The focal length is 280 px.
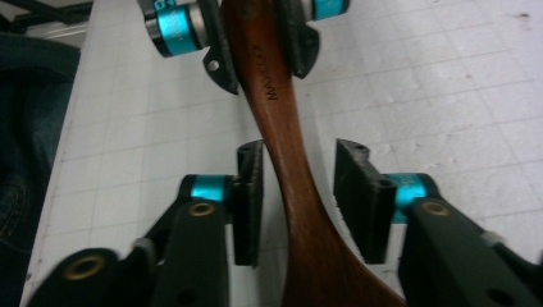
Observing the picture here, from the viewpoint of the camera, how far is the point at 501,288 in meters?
0.043

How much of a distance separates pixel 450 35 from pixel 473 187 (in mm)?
86

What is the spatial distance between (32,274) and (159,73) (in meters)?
0.117

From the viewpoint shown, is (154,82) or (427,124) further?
(154,82)

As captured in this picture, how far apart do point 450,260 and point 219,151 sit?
0.350 feet

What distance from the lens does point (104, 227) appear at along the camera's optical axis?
0.128 m

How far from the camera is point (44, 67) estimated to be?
10.82 inches

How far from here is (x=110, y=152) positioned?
0.145m

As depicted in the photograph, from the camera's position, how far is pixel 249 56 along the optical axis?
0.296 ft

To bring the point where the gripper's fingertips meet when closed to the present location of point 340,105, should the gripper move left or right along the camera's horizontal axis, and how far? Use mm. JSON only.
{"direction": "right", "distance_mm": 25}

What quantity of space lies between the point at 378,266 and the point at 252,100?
0.069 metres

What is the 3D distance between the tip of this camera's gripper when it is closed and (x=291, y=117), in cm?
3.1

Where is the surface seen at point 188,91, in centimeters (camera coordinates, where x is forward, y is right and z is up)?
(15.6, -4.6, 3.4)

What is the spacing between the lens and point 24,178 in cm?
22.8

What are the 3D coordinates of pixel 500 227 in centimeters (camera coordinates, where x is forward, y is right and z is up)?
(10.7, 8.8, -2.9)

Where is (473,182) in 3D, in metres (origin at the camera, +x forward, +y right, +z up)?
(0.115, 0.084, -0.012)

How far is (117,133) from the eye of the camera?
0.150 m

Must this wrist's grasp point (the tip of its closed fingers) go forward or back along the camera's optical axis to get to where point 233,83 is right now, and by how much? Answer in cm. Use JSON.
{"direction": "back", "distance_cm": 2.5}

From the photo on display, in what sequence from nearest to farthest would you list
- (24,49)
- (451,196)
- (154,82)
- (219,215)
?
1. (219,215)
2. (451,196)
3. (154,82)
4. (24,49)

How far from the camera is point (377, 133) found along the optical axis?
0.426 ft

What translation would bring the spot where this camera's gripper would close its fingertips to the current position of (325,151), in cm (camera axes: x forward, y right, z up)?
(1.7, 1.6, 0.7)

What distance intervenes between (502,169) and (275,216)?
0.097 m

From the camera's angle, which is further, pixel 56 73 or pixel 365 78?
pixel 56 73

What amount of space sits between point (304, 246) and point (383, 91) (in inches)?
3.81

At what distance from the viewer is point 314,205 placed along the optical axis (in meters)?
0.080

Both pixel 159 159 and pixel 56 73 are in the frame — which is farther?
pixel 56 73

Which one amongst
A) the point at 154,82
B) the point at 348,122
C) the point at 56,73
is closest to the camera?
the point at 348,122
